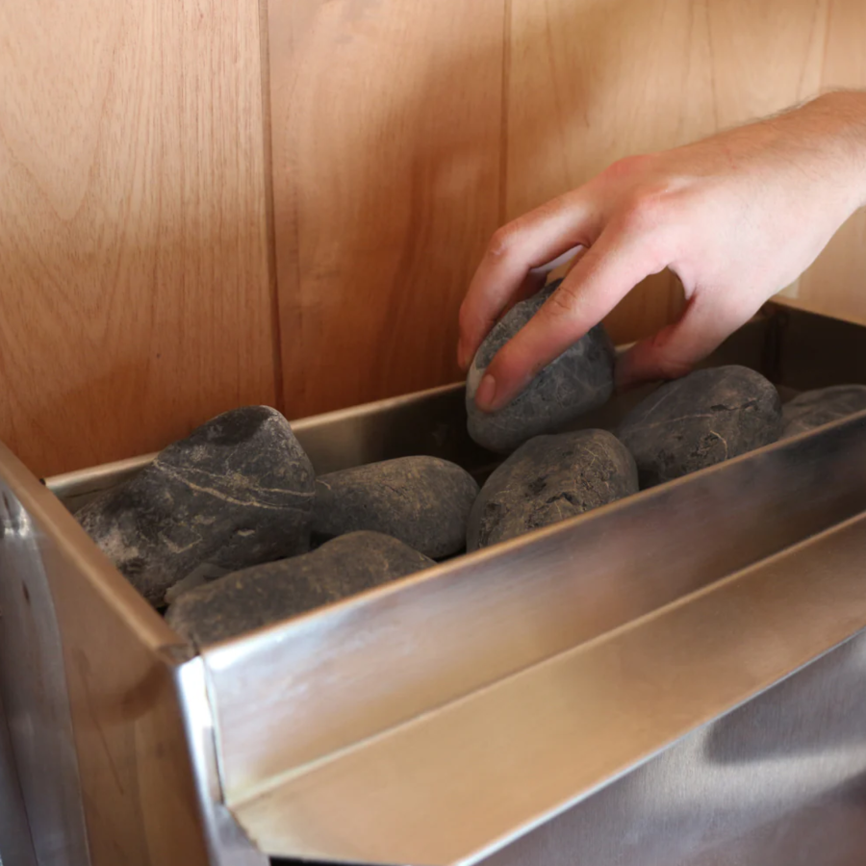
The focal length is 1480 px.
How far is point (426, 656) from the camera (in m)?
0.481
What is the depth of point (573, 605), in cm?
51.2
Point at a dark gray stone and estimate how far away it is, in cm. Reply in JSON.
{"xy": [292, 586], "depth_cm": 49.3}
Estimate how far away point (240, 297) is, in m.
0.671
